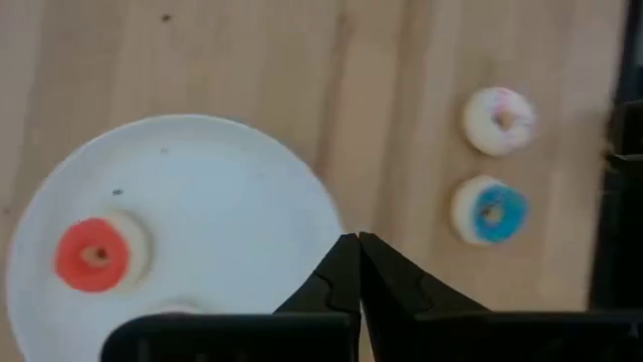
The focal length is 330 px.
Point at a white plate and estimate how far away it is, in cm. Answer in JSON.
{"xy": [231, 202], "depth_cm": 21.6}
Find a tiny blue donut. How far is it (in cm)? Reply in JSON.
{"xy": [489, 206], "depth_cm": 23.0}
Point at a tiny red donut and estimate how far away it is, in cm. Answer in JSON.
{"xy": [92, 252], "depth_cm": 19.1}
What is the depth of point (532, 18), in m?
0.259
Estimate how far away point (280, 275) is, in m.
0.219
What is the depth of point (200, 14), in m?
0.221
